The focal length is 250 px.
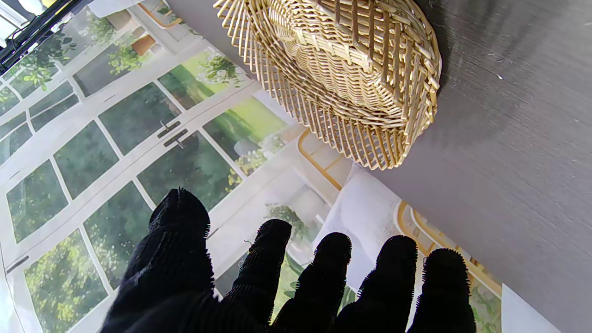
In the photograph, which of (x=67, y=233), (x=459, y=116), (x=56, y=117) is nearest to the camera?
(x=459, y=116)

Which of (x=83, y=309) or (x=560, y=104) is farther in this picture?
(x=83, y=309)

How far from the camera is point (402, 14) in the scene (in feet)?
0.576

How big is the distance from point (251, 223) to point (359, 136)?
1.104ft

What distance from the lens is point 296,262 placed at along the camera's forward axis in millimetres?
543

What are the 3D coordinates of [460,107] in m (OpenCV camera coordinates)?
(0.160, -0.065, 0.234)

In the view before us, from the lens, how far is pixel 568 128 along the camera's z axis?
0.571ft

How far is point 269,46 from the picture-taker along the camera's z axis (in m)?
0.380

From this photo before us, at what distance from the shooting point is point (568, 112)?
16.7cm

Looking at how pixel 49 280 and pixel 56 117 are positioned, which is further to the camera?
pixel 56 117

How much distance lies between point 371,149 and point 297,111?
141 mm

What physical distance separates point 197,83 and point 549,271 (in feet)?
2.777

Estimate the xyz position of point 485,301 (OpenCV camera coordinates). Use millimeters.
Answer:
(375, 237, 474)

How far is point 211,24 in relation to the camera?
2.200 ft

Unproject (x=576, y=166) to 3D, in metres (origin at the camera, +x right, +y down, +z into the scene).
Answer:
(0.219, -0.008, 0.188)

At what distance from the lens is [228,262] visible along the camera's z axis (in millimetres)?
565

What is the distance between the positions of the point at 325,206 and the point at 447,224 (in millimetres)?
230

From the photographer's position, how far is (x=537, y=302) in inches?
15.25

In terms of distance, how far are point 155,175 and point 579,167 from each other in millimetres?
727

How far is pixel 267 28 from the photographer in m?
0.355

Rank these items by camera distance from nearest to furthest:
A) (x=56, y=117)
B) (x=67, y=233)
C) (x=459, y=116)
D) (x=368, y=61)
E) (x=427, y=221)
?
(x=368, y=61), (x=459, y=116), (x=427, y=221), (x=67, y=233), (x=56, y=117)

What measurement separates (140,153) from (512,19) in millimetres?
750

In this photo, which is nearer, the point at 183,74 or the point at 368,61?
the point at 368,61
